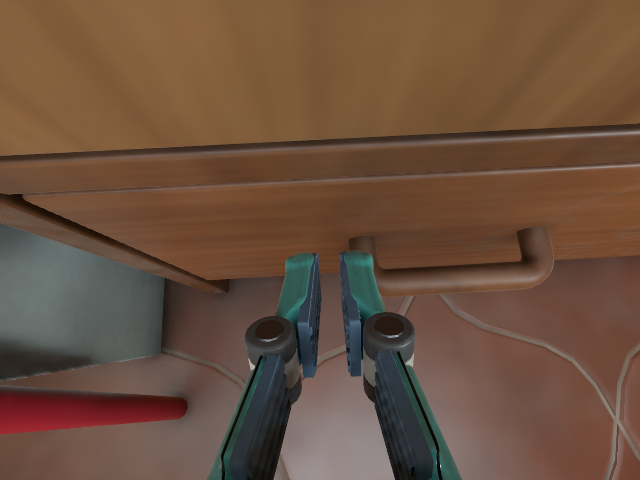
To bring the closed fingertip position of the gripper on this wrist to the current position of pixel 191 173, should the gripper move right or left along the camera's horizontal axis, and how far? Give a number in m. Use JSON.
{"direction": "left", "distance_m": 0.044}

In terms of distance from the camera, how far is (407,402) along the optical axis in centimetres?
7.8

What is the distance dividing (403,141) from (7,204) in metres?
0.13

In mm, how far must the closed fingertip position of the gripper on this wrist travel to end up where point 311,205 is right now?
37

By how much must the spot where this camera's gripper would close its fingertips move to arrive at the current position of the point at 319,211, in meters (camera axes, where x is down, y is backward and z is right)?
(-0.034, -0.012, -0.004)

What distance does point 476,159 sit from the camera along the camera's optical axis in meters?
0.11

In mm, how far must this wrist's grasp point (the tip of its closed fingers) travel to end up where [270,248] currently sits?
81

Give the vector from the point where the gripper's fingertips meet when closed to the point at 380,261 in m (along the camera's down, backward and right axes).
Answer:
(-0.005, -0.136, 0.044)

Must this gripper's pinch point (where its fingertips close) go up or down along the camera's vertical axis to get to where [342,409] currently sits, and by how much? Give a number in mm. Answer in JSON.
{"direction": "down", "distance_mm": 160}

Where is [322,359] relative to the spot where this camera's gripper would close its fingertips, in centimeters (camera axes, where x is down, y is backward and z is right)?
(11.1, -24.6, -0.1)

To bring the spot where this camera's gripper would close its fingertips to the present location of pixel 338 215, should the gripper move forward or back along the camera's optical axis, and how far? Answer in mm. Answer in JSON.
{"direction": "forward", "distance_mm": 19}

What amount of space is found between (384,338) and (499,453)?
0.37 meters

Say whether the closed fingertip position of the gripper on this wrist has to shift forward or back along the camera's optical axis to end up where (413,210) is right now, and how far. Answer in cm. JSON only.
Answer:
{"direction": "forward", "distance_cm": 1.8}

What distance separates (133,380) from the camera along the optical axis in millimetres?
374

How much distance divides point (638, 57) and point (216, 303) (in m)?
0.39

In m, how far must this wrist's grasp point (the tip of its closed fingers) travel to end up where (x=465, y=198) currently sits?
0.07

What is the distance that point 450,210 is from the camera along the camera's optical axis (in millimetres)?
156

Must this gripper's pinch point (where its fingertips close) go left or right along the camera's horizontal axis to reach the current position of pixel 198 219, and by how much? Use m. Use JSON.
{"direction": "left", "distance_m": 0.057}

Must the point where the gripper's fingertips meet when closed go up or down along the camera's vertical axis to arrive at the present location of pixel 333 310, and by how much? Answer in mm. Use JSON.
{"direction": "down", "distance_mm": 59}

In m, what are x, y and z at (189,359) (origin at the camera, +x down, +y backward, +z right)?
(0.133, -0.380, -0.145)
